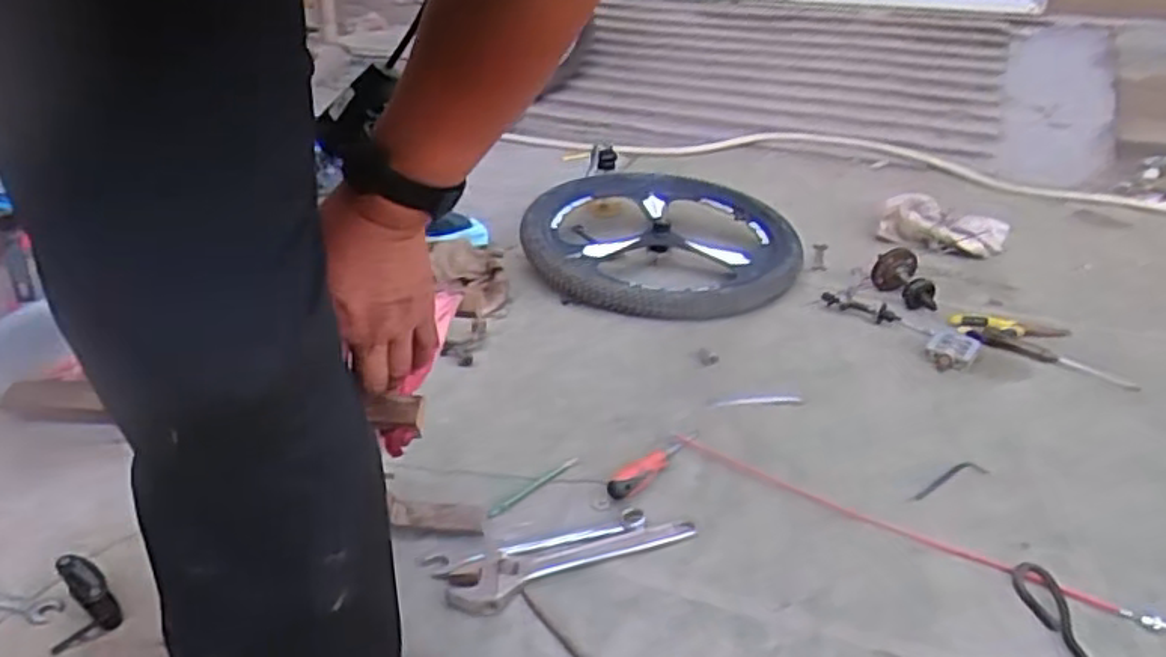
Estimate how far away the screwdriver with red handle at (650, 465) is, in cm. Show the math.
Edges: (608, 494), (685, 440)
Physical span ≈ 11.7 cm
Apparent span = √((685 − 608)² + (494 − 440)²) = 94 px
Focal length ≈ 860 px
Depth = focal length × physical span / apparent span = 860 × 11.7 / 94 = 107.0 cm
